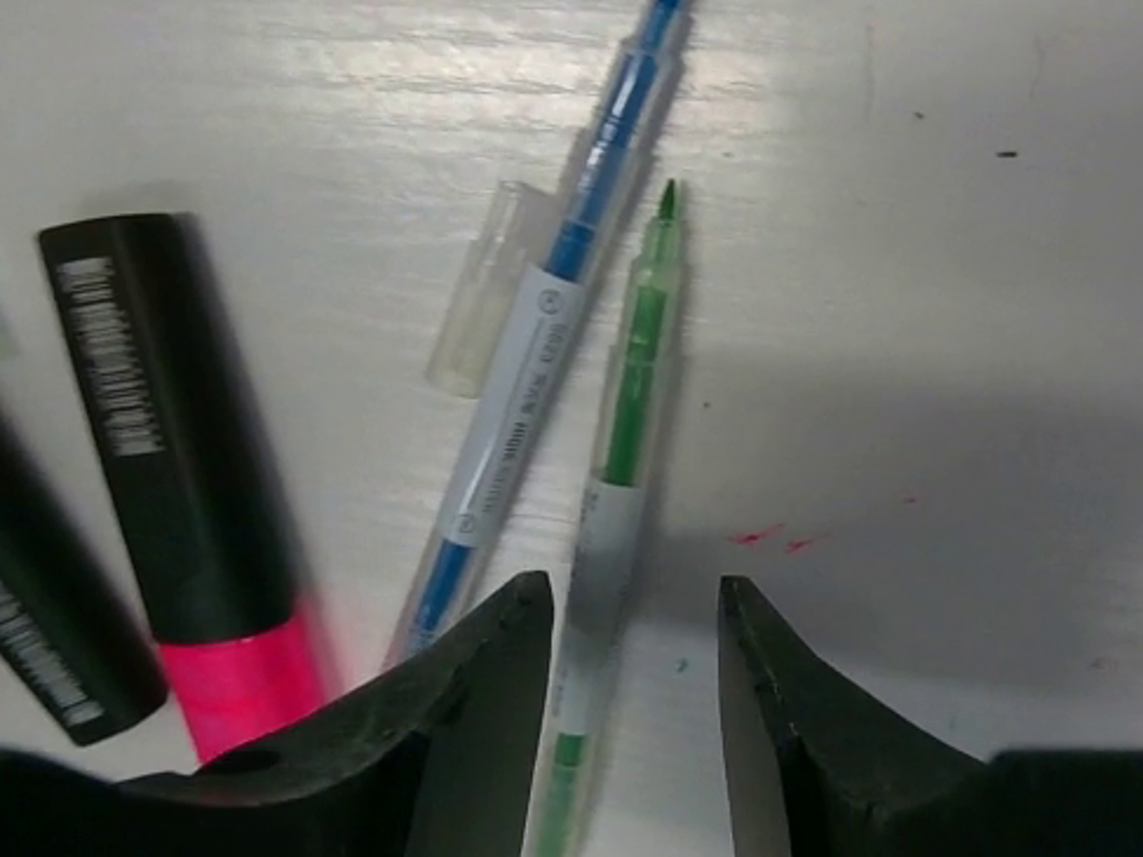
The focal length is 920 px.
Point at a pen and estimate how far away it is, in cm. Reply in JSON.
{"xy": [548, 311], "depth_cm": 14.2}
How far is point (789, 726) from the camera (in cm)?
8.5
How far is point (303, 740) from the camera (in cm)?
8.1
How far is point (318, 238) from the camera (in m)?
0.149
